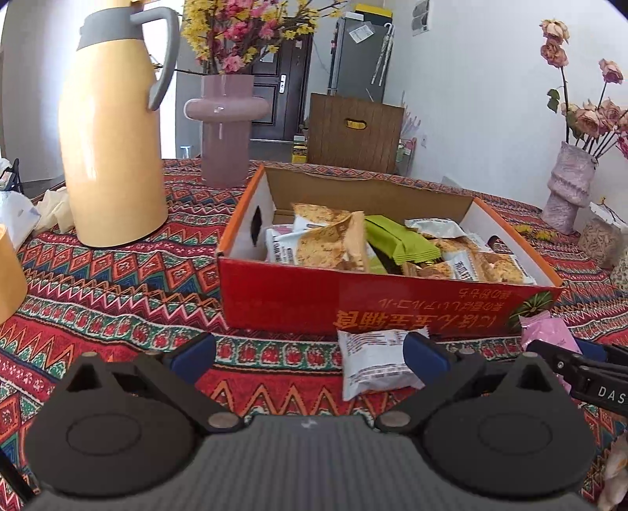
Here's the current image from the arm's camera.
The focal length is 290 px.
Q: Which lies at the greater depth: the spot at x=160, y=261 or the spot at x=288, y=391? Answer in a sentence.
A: The spot at x=160, y=261 is further.
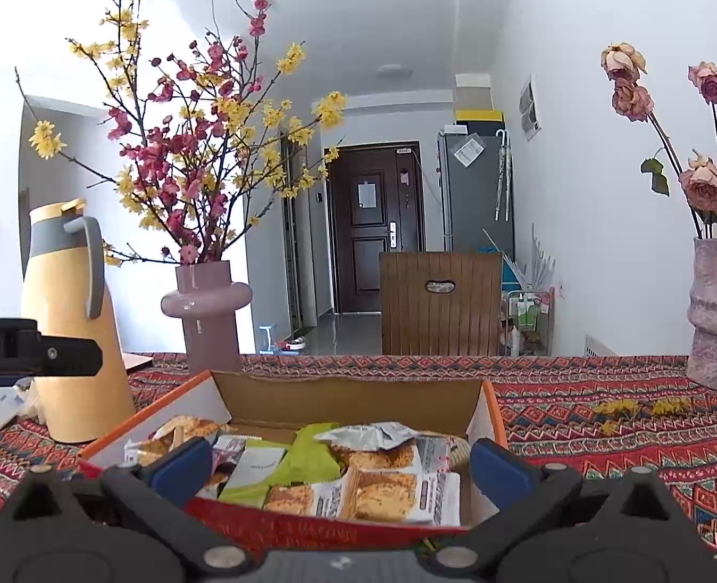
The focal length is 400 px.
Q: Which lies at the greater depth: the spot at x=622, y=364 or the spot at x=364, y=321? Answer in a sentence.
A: The spot at x=364, y=321 is further.
